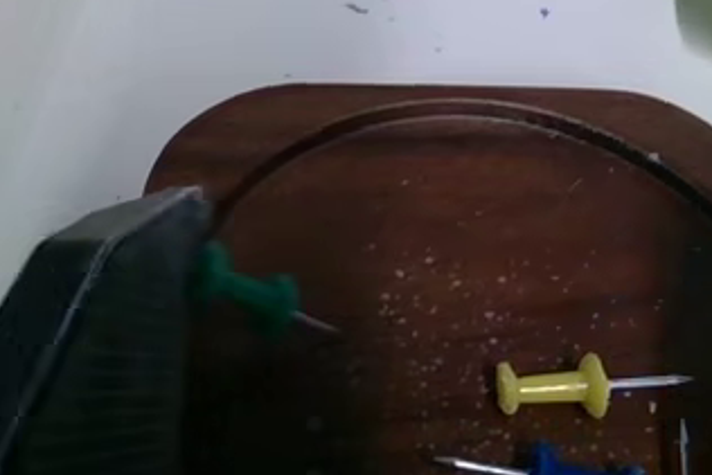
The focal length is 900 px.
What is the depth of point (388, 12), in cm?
18.5
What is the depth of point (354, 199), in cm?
14.8
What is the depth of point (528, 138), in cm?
15.9
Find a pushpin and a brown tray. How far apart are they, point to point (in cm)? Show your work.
Pushpin: at (586, 383), depth ≈ 13.3 cm
Brown tray: at (472, 230), depth ≈ 14.8 cm
Difference across the image ≈ 2.7 cm
Depth difference = 14.8 − 13.3 = 1.5 cm
Total distance = √(difference across the image² + depth difference²) = √(2.7² + 1.5²) = 3.1 cm
